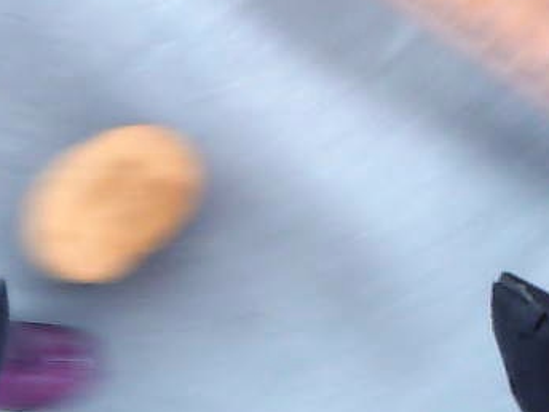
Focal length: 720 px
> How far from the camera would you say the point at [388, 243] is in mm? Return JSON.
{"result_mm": 383}
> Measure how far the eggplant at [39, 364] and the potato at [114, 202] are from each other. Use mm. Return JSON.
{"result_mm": 82}
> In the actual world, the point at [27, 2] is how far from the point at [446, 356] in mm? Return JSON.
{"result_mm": 334}
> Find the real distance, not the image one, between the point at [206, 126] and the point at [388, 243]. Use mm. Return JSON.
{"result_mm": 123}
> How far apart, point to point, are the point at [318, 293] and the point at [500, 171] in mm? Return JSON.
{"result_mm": 118}
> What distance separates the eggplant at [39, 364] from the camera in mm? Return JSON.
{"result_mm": 337}
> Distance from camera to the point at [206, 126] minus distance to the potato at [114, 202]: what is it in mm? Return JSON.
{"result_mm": 69}
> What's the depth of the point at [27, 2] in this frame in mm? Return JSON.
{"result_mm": 461}
